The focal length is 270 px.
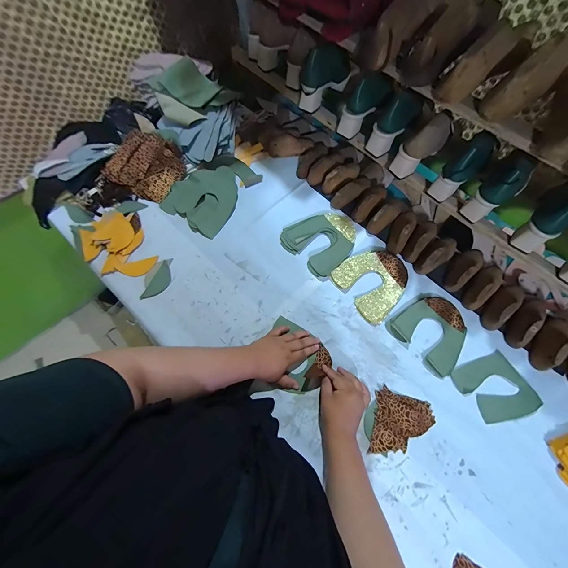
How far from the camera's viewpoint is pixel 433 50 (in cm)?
44.2

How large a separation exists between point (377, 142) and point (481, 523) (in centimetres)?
80.3

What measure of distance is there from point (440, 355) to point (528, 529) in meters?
0.314

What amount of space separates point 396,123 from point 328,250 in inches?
12.90

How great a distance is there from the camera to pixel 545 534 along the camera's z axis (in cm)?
47.5

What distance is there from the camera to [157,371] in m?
0.367

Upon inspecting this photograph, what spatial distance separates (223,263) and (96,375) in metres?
0.412

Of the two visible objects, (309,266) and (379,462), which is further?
(309,266)

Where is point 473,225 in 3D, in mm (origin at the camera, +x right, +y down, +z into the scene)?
(431, -132, 614)

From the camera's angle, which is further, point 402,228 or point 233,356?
point 402,228

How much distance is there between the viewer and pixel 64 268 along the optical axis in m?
1.285

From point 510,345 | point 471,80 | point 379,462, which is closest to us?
point 471,80

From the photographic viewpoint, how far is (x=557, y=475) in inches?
19.90

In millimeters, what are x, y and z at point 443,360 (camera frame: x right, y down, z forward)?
(351, 167, 593)

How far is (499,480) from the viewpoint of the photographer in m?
0.506

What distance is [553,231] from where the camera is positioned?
20.35 inches

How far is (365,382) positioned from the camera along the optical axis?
0.580 metres

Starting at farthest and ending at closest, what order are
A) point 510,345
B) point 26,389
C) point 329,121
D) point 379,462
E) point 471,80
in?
point 329,121 → point 510,345 → point 379,462 → point 471,80 → point 26,389

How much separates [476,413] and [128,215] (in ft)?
3.146

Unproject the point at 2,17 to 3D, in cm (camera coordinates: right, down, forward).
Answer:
(-65.9, -62.3, 63.2)

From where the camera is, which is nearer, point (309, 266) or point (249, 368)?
point (249, 368)

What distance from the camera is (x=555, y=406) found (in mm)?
562

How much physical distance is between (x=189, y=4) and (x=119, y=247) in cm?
82.6
